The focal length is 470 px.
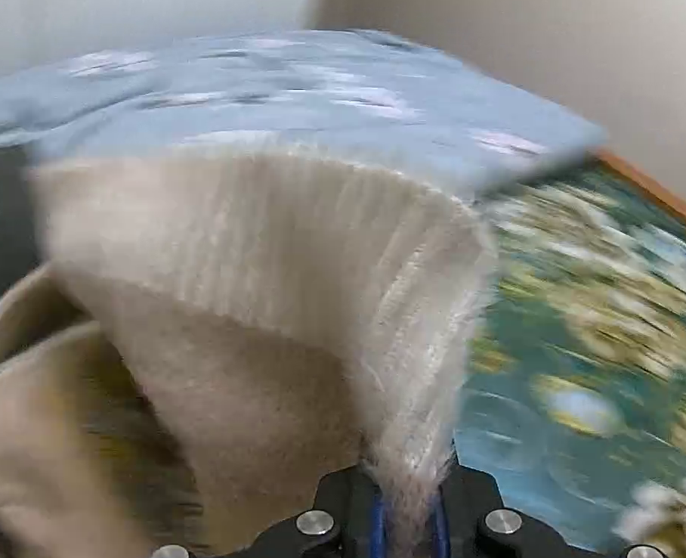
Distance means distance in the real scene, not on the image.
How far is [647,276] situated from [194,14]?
1.370 meters

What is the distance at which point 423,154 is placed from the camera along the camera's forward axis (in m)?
0.553

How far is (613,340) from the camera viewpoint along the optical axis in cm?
45.4

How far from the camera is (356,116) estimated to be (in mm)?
616

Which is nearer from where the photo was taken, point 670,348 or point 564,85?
point 670,348

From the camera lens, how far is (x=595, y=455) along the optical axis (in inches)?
13.42

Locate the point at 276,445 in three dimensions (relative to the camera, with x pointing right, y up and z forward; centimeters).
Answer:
(-2.1, -5.1, 13.6)

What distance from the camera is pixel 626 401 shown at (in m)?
0.391

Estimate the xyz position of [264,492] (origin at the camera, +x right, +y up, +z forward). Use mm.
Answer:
(-27, -68, 137)

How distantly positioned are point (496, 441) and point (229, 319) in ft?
0.947

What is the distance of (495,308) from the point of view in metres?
0.461

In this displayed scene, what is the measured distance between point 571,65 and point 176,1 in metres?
1.555

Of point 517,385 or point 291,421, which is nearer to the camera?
point 291,421

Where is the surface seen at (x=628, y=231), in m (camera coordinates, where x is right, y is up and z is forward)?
(0.464, 0.086, 0.654)

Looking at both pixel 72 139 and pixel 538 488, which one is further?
pixel 72 139

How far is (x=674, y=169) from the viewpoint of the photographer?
4.842 feet

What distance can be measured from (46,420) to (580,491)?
37.5 cm

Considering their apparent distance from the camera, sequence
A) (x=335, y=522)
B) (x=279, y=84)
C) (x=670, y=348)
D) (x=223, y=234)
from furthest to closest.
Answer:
1. (x=279, y=84)
2. (x=670, y=348)
3. (x=223, y=234)
4. (x=335, y=522)

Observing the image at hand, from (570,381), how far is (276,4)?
145.1 cm

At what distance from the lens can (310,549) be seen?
0.225 feet

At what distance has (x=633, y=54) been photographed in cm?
143.3

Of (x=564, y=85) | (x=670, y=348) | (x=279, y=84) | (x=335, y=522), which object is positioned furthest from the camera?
(x=564, y=85)

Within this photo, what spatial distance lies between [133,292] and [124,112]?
20.94 inches
